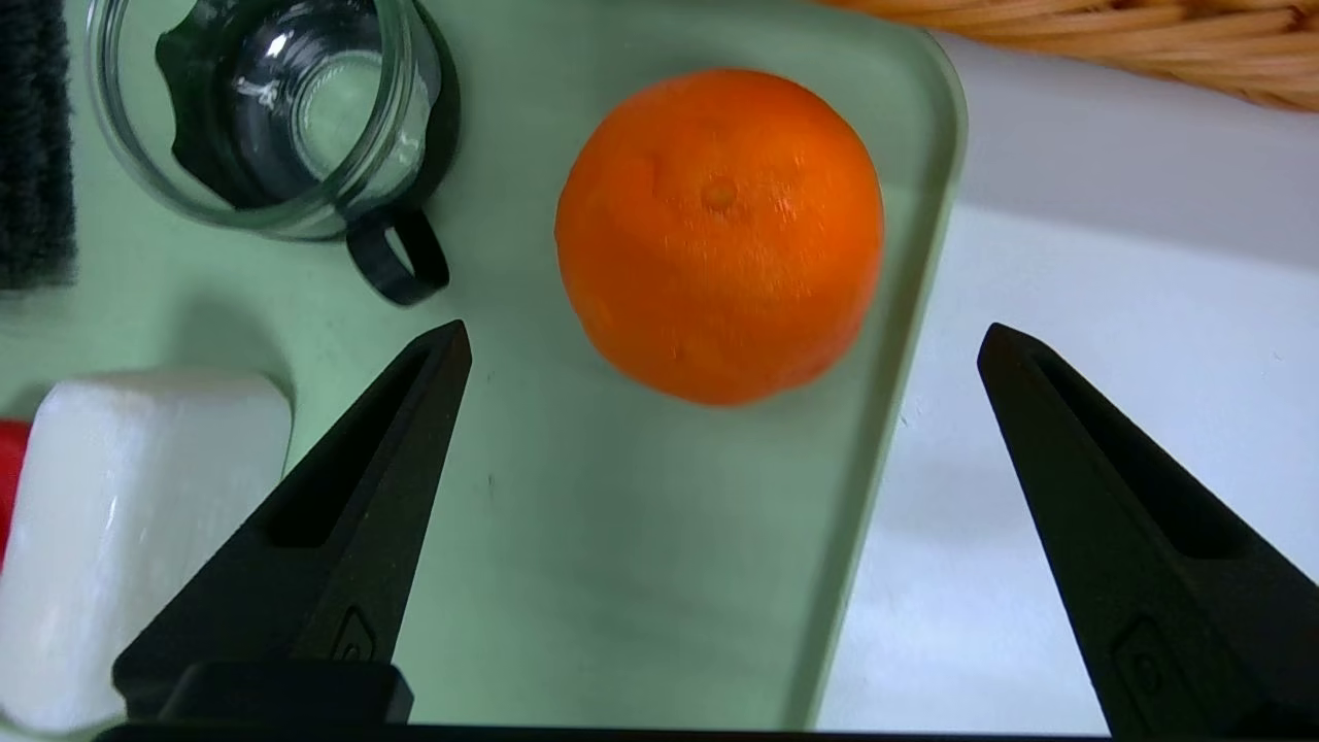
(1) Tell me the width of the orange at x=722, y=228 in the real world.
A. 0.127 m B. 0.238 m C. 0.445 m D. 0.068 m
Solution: D
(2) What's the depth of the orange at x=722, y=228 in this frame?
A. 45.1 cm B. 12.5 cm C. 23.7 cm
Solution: B
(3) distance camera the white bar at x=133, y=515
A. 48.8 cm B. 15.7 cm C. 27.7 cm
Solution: B
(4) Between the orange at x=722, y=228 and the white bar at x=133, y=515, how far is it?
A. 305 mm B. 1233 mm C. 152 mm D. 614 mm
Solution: C
